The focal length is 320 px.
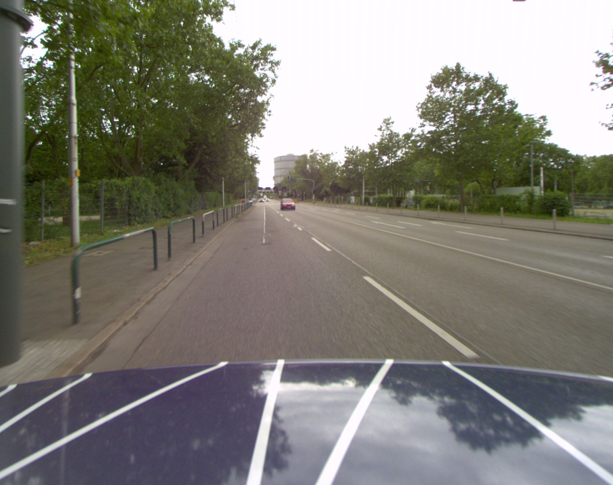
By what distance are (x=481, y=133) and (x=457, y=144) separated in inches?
98.0

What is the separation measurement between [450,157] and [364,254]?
826 inches

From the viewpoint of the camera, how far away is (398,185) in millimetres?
38765

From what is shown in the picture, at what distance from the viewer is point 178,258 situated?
8.59 meters

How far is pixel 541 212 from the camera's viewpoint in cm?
2113

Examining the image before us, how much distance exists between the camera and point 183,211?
70.6 feet

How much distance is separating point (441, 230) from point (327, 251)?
8.47m

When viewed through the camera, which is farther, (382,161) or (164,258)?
(382,161)

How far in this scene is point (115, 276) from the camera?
6546mm

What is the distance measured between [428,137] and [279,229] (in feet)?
56.4

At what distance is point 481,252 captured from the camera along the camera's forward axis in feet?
32.2

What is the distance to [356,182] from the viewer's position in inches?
2055

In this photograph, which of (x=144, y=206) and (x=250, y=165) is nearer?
(x=144, y=206)

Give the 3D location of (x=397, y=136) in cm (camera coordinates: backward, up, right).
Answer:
(-3940, 1308, 1108)

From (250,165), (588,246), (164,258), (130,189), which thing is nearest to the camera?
(164,258)

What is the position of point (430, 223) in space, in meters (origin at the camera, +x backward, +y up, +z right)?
(-20.85, 1.29, 7.64)

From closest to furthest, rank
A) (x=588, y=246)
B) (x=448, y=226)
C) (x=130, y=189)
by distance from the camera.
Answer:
(x=588, y=246) → (x=130, y=189) → (x=448, y=226)

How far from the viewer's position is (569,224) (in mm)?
17749

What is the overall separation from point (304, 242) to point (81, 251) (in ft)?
23.1

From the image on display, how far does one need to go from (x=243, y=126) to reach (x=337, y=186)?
3734 cm

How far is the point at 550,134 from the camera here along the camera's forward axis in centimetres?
4292

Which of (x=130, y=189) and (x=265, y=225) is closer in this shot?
(x=130, y=189)

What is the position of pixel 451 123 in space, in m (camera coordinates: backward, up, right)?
(-27.13, 10.13, 12.16)
